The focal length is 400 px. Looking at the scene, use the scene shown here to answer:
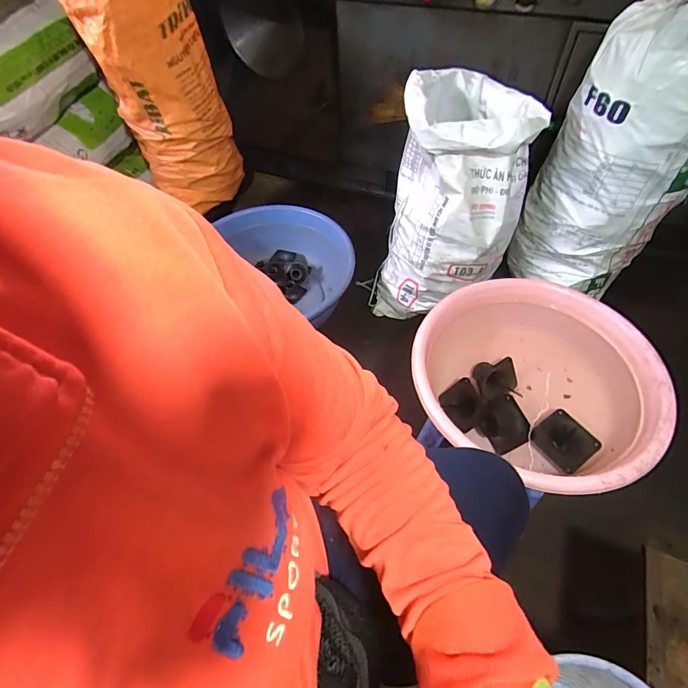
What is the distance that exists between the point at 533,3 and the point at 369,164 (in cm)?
77.1

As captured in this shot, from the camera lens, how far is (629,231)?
1195 mm

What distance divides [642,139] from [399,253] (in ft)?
2.253

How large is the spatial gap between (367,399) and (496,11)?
1.647 metres

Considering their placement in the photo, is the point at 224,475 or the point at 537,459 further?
the point at 537,459

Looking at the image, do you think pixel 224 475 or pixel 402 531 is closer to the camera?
pixel 224 475

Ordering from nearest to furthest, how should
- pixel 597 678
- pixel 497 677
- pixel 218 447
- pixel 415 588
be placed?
pixel 218 447 → pixel 497 677 → pixel 415 588 → pixel 597 678

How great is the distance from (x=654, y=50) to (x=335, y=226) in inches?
38.78

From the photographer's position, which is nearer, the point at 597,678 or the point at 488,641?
the point at 488,641

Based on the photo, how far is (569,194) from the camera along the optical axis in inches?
47.59

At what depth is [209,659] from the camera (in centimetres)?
17.1

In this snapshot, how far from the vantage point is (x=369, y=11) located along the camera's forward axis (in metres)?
1.444

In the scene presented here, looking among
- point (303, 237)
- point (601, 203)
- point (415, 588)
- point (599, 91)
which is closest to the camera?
point (415, 588)

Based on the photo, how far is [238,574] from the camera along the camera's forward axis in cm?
18.1

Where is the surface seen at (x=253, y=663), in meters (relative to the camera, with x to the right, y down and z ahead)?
(-0.042, 0.147, 0.185)

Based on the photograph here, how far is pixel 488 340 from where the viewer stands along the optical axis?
2.755ft

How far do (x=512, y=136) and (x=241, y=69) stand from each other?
152.6 cm

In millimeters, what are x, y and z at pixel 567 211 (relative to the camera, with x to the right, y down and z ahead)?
(677, -402, 1219)

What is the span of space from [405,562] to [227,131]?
1537mm

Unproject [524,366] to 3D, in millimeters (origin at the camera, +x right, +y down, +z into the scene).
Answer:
(370, 46, 823)

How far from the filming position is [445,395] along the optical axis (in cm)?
75.9

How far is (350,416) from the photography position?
287mm

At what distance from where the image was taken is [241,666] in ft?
0.593
